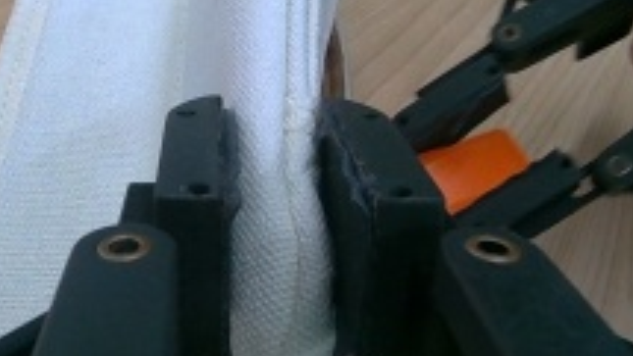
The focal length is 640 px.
Point <549, 110> or point <228, 236>: which one is nearer the camera? Tell me briefly.
=> Closer: point <228, 236>
Is point <487, 77> more in the foreground than point <613, 248>? Return a boolean.
=> True
Is point <89, 83> further back in the scene than point <428, 336>? Return a boolean.
=> True
Compute the depth of point <22, 69> in camera coordinates. Tell me briefly.
=> Point <22, 69> sits about 19.0 cm away.
How far do you reckon point <228, 236> is from point <613, 248>? Tell me briefly.
=> About 21.5 cm.
